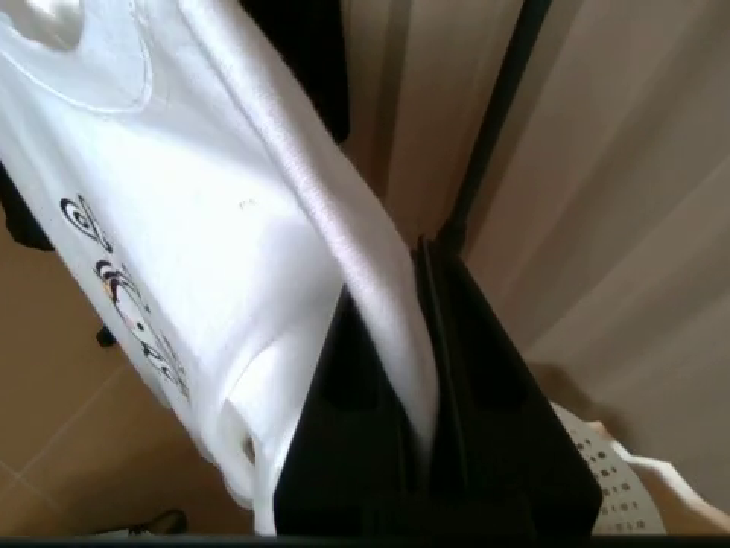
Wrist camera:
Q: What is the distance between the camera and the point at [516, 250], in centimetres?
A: around 90.3 cm
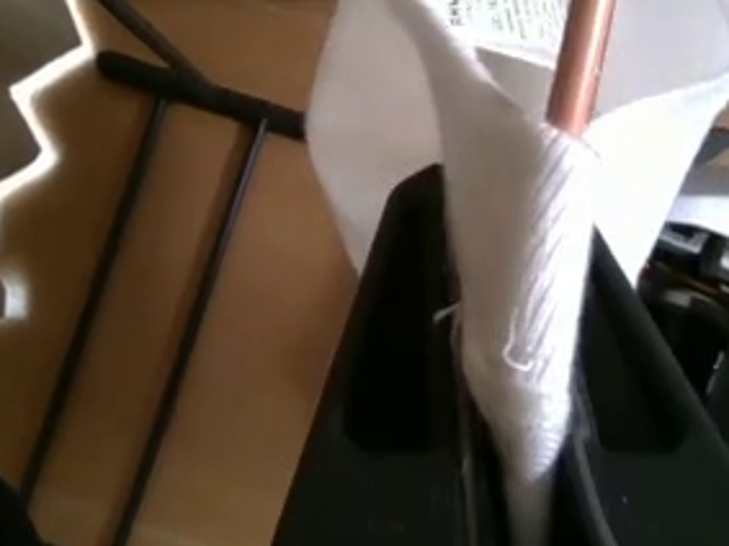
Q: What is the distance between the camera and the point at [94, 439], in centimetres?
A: around 134.8 cm
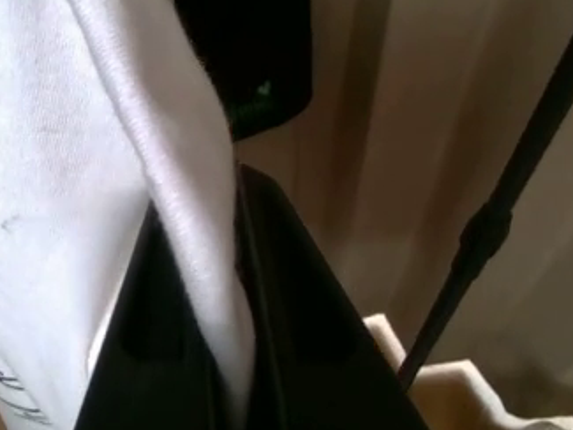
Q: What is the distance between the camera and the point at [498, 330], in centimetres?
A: around 114.0 cm
